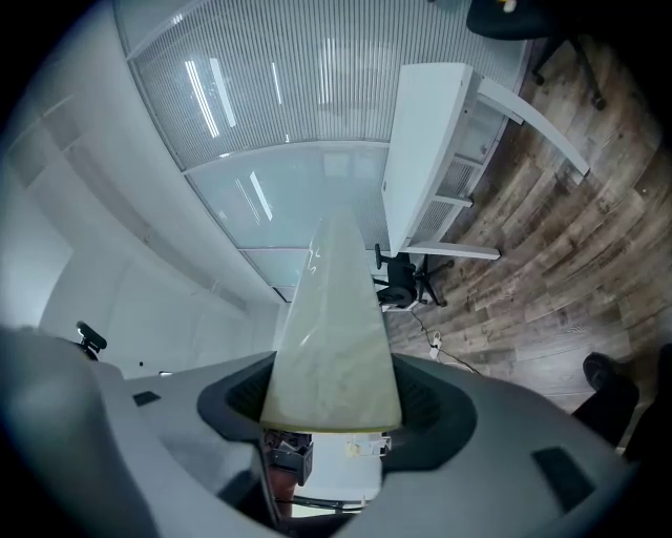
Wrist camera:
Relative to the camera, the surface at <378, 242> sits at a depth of 1.58 metres.
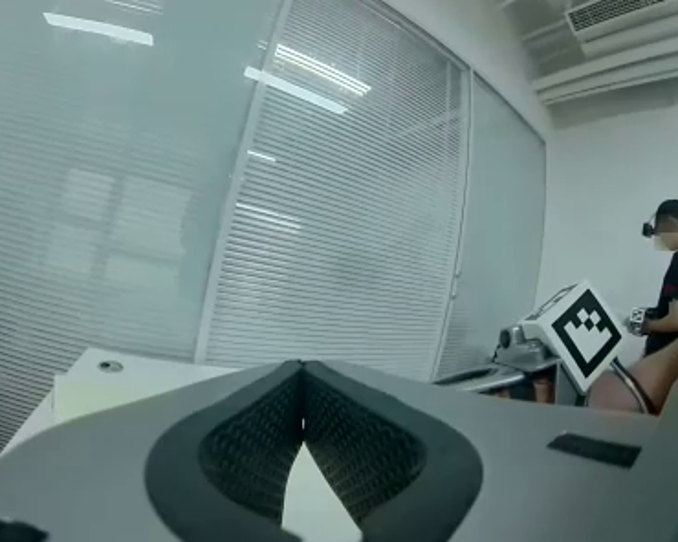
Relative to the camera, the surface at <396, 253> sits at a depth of 1.09 metres.
